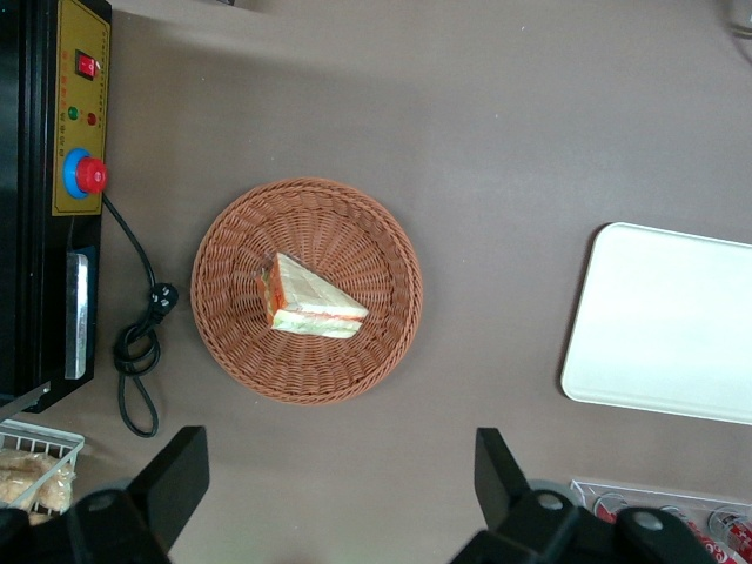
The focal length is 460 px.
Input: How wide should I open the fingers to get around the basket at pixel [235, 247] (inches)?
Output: 11 inches.
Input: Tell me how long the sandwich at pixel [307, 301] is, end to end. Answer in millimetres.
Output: 138 millimetres.
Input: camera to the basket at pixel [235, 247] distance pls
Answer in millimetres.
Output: 600 millimetres.
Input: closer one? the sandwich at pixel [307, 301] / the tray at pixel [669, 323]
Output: The sandwich.
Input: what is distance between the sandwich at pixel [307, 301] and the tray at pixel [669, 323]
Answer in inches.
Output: 21 inches.
